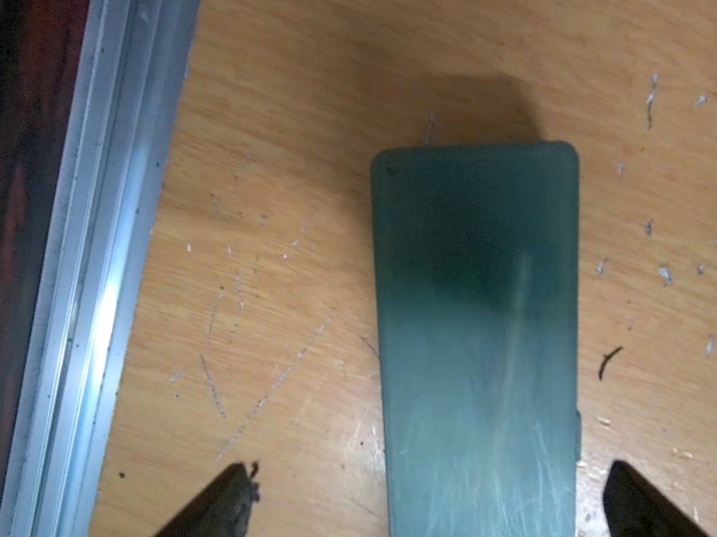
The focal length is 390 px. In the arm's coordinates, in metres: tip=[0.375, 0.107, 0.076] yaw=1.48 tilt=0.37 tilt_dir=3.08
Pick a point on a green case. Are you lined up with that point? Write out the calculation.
Green case: pixel (495, 426)
Where the gripper would land: (419, 371)
Offset right in the picture ≈ 0.023 m
Offset up in the picture ≈ 0.001 m
Picture right, in the arm's axes = (cos(yaw), sin(yaw)) = (cos(1.48), sin(1.48)) = (0.091, 0.996)
Picture up, in the arm's axes = (-sin(yaw), cos(yaw)) = (-0.996, 0.091)
Move = offset right * picture right + offset up * picture up = 0.023 * (0.091, 0.996) + 0.001 * (-0.996, 0.091) = (0.001, 0.023) m
New position = tip + move = (0.375, 0.107) + (0.001, 0.023) = (0.376, 0.130) m
Distance to move = sqrt(0.001^2 + 0.023^2) = 0.023 m
Lined up (within 0.02 m)? 0.023 >= 0.02, so no
